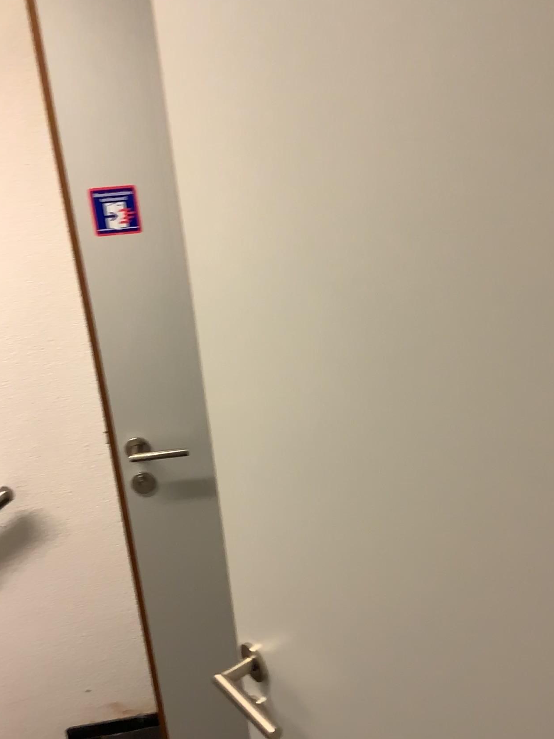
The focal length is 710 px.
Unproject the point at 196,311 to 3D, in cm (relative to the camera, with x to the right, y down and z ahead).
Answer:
(-9, -6, 77)

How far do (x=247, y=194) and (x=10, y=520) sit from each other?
1.50 metres

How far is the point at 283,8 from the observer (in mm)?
555

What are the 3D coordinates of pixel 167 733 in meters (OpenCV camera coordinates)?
(-0.28, 0.94, 1.83)

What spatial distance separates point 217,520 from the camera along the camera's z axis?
1.65 m

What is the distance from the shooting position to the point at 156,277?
1463 millimetres

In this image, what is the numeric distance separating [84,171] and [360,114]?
0.97 metres

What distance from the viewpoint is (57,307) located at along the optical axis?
1713 mm

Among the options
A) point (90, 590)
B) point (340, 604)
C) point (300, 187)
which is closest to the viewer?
point (300, 187)

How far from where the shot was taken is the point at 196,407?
1572mm

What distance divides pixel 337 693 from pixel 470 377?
0.44 metres

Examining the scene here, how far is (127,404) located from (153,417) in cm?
6

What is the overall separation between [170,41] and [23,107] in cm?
98

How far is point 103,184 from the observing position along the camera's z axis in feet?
4.52

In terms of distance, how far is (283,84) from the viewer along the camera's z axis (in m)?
0.58

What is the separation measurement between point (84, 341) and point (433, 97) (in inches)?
54.7

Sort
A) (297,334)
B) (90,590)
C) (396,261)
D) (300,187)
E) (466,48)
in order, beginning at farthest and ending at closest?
(90,590) → (297,334) → (300,187) → (396,261) → (466,48)

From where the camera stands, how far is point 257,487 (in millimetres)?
773

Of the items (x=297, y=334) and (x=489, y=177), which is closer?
(x=489, y=177)

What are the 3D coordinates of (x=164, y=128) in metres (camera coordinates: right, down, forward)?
(-0.22, -0.47, 1.38)

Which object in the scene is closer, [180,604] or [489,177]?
[489,177]

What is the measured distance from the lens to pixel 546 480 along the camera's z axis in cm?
47
